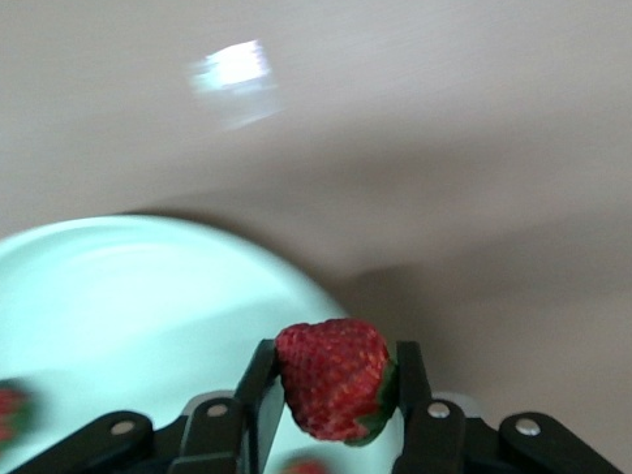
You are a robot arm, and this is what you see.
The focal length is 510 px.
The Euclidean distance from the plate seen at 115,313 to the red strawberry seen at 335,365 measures 128 millimeters.
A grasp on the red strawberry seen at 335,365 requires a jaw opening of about 31 millimeters.
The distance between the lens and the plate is 213 millimeters.
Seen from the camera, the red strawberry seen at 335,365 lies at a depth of 133 millimeters.
